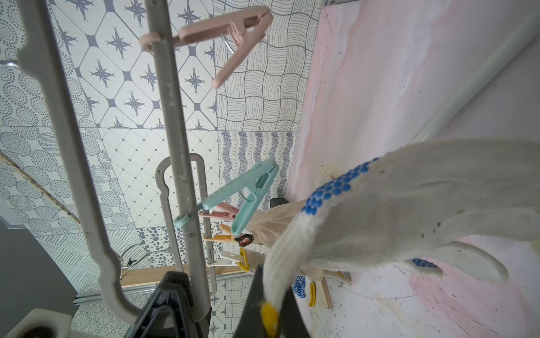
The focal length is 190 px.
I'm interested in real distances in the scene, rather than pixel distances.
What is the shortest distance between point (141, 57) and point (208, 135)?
249 mm

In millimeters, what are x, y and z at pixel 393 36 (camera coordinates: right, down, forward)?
(181, -172, 269)

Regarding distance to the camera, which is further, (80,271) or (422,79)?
(80,271)

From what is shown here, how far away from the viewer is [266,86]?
1.873ft

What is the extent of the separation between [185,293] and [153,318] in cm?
2.5

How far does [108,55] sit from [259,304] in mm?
632

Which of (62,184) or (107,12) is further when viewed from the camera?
(62,184)

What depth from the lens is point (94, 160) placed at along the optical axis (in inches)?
23.32

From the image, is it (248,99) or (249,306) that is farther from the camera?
(248,99)

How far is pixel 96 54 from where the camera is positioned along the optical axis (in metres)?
0.460

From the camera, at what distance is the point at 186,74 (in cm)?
51.6

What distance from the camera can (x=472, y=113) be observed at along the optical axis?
0.185 m

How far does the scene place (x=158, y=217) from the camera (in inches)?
29.92

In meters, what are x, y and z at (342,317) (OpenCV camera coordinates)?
(0.161, 0.301, 0.401)

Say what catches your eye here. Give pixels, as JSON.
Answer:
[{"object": "pink peg", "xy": [228, 32]}, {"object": "teal peg", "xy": [251, 190]}]

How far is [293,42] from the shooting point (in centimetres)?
52.5

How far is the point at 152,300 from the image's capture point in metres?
0.135

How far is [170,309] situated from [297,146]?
54.1cm
